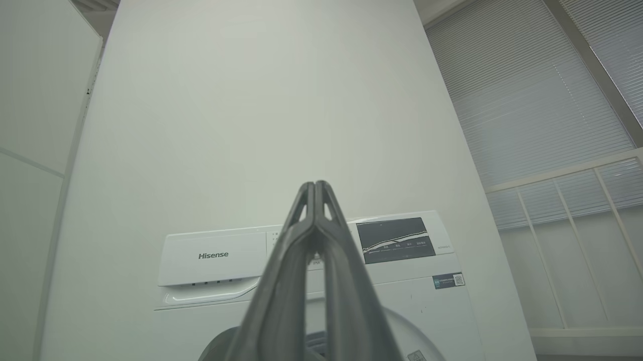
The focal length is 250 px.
Give me the direct distance from the spot at (101, 343) to the spot at (220, 151).
[A] 2.985 m [B] 0.833 m [C] 0.440 m [D] 1.577 m
Answer: [B]
Has the spot at (321, 172) got more than 0.5 m of space between it and the camera?
[A] No [B] Yes
Answer: [B]
What depth would a depth sensor at the camera report for the spot at (220, 151)?
[A] 0.514 m [B] 1.118 m
Answer: [B]
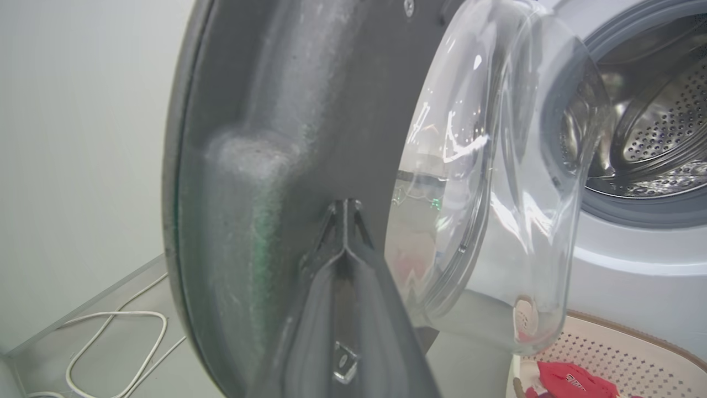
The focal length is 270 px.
Give me the direct distance from the spot at (605, 53) to the spot at (626, 336).
[A] 0.474 m [B] 0.242 m
Answer: [A]
Has the spot at (613, 156) got more than 1 m of space between it and the camera?
[A] No [B] Yes
Answer: [A]
What depth would a depth sensor at the camera report for the spot at (634, 196)?
[A] 0.764 m [B] 0.434 m
Answer: [B]
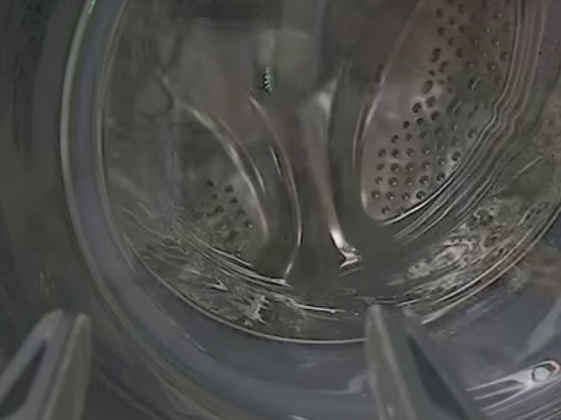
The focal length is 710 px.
Give me the direct distance from the spot at (120, 407) to the spot at (327, 319).
[A] 0.084 m [B] 0.054 m [C] 0.132 m
Answer: [C]
Has the spot at (120, 407) got more than 0.8 m of space between it and the camera?
[A] Yes [B] No
Answer: [B]
What depth would a depth sensor at the camera report for the spot at (487, 339)?
[A] 0.159 m [B] 0.409 m [C] 0.099 m [D] 0.255 m
Answer: [B]
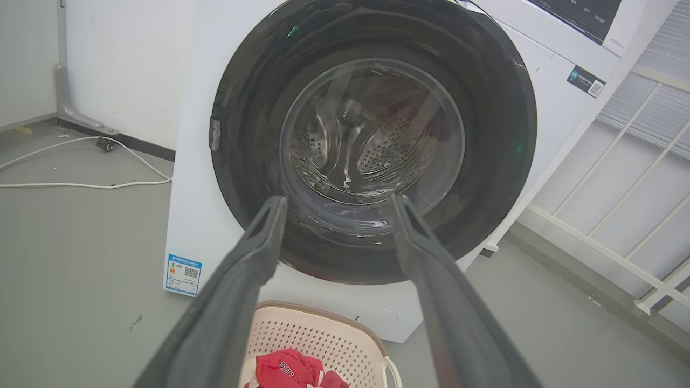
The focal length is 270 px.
Give me the direct distance from the spot at (233, 43) to the spot at (194, 92).
[A] 0.161 m [B] 0.095 m
Answer: [B]
Has the spot at (91, 185) got more than 0.5 m of space between it and the camera?
[A] No [B] Yes
Answer: [B]
What depth would a depth sensor at the camera report for the spot at (233, 43)?
[A] 0.168 m [B] 0.363 m
Answer: [B]
